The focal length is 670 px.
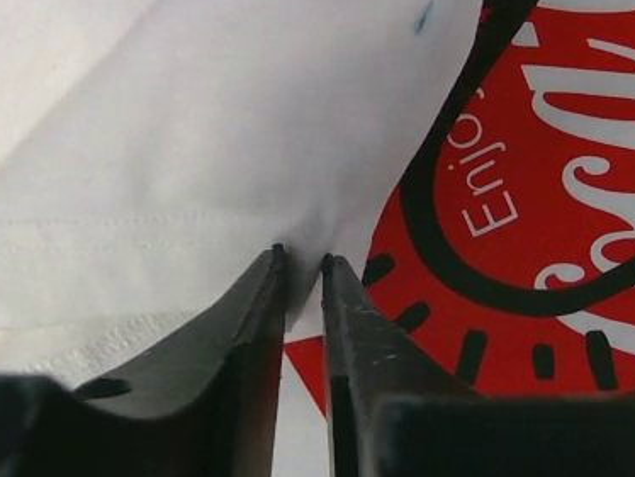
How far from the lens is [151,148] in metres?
0.155

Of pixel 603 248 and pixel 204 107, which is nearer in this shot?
pixel 204 107

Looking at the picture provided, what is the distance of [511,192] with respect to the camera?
168mm

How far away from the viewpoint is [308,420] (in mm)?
192

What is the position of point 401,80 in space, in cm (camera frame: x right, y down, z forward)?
(1.9, -3.6, 15.0)

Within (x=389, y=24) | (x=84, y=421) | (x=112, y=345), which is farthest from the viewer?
(x=112, y=345)

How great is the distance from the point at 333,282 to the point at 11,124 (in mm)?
87

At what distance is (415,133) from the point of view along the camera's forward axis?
0.523 feet

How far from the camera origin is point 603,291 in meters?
0.180

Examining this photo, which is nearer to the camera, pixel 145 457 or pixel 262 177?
pixel 145 457

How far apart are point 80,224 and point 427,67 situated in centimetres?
9.0

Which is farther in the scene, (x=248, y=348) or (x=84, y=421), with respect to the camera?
(x=248, y=348)

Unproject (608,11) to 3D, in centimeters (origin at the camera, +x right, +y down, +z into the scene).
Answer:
(6.9, -5.4, 15.1)

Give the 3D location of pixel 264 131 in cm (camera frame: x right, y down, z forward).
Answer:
(-1.2, -2.5, 15.3)

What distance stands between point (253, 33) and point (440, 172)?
57 mm

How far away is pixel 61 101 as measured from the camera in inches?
5.96

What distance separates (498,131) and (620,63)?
33mm

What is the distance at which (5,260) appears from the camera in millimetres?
164

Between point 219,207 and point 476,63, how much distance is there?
0.070 m

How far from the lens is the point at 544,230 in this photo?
17.2 centimetres

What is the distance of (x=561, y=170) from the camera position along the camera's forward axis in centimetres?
16.6

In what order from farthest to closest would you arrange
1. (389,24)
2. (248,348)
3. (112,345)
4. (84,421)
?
(112,345) → (389,24) → (248,348) → (84,421)

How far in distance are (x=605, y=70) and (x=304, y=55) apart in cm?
7.3
